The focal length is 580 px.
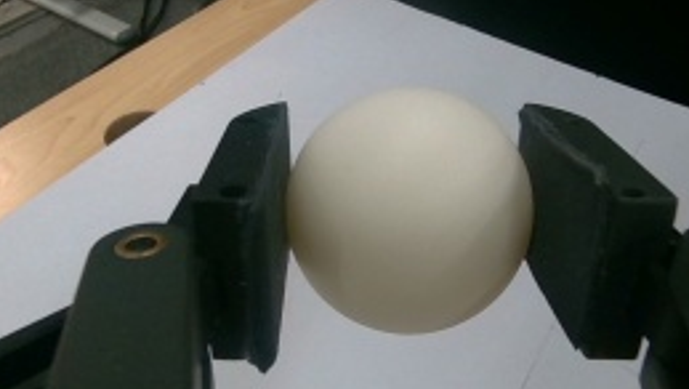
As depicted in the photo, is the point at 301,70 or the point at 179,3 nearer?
the point at 301,70

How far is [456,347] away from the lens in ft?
0.971

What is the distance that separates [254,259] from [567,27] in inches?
46.47

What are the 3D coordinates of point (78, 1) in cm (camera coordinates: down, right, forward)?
(-60.1, -82.7, 183.3)

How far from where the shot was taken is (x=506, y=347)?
0.973ft

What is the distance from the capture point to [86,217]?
35.2 cm

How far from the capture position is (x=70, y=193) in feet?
1.202

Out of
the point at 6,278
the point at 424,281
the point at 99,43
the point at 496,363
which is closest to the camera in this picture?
the point at 424,281

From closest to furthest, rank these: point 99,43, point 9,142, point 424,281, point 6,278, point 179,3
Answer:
point 424,281 < point 6,278 < point 9,142 < point 99,43 < point 179,3

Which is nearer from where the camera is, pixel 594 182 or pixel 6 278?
pixel 594 182

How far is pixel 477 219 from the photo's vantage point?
3.77 inches

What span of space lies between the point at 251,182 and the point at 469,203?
0.036 meters

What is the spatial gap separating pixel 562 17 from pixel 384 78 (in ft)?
2.657

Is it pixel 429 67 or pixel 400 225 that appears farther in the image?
pixel 429 67

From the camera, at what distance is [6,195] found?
39.4 centimetres

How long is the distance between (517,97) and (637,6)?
715mm

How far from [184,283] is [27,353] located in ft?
0.079

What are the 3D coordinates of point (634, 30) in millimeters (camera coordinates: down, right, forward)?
(-295, 523, 1018)

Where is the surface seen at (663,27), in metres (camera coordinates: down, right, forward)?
(-0.289, 0.555, 0.979)

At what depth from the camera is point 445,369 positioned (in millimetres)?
287

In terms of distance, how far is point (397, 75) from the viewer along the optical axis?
1.514 feet

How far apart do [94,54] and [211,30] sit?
131.8 centimetres

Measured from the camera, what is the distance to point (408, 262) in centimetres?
9.4
